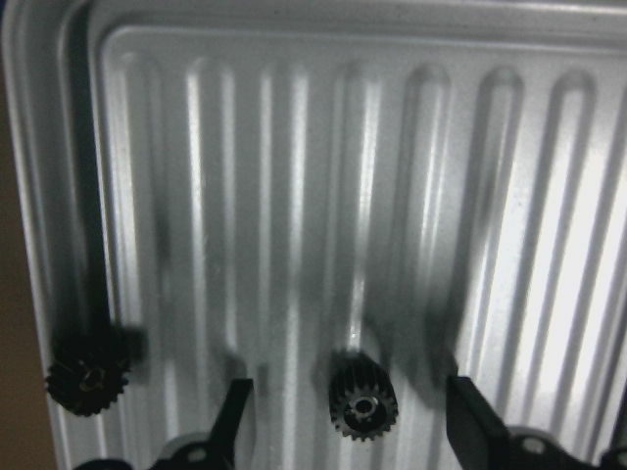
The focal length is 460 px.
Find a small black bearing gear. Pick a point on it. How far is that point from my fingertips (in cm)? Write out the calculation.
Where the fingertips would meet: at (349, 399), depth ~ 16.0 cm
Small black bearing gear: at (362, 399), depth ~ 14.6 cm
Forward = object depth - fingertip depth = 14.6 - 16.0 = -1.4 cm
Right of the fingertips ~ 0.3 cm
Down from the fingertips ~ -0.5 cm
Straight-line distance = sqrt(forward**2 + right**2 + down**2) = sqrt((-1.4)**2 + 0.3**2 + (-0.5)**2) = 1.5 cm
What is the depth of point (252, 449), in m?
0.12
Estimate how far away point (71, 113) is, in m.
0.13
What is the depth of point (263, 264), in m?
0.14
